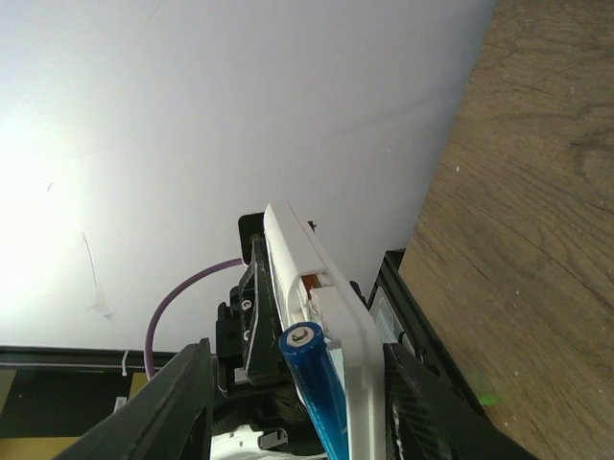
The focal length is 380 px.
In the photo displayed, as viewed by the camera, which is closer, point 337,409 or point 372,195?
point 337,409

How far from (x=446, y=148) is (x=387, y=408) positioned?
19.87 inches

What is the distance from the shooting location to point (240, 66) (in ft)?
1.661

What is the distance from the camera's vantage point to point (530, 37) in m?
0.397

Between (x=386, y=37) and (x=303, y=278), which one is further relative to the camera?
(x=386, y=37)

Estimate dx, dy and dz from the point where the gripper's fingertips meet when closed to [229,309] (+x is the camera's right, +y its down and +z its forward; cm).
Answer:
(-5.4, 2.1, 16.5)

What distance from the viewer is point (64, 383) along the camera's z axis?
769 mm

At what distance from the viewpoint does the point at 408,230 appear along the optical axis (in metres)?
0.681

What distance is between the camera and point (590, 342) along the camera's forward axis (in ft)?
0.980

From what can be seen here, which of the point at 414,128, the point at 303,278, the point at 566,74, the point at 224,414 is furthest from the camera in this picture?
the point at 414,128

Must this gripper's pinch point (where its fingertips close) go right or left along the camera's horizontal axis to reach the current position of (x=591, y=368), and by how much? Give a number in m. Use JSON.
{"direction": "right", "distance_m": 0.228}

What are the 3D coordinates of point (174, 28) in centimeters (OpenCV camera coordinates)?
(-16.7, -25.7, 47.2)

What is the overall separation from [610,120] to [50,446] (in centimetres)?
100.8

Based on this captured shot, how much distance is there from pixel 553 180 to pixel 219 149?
0.423 metres

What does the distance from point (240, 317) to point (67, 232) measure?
1.577ft

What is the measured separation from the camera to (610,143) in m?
0.300

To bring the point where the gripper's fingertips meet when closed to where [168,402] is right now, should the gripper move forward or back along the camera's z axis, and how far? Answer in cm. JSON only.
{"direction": "back", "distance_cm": 2.8}

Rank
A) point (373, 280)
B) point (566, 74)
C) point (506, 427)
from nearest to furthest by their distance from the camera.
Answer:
point (566, 74), point (506, 427), point (373, 280)

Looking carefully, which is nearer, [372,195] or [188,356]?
[188,356]

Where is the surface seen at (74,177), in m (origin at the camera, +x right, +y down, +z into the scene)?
(-0.338, -0.076, 0.543)

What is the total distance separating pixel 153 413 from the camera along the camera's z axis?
6.2 cm

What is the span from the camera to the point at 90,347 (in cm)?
70.8

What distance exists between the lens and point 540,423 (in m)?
0.336

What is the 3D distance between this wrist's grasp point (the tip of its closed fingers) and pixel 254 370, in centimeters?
12.2

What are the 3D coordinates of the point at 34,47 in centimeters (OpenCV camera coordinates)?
(-33.3, -22.5, 45.6)

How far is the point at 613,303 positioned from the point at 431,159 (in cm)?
37.4
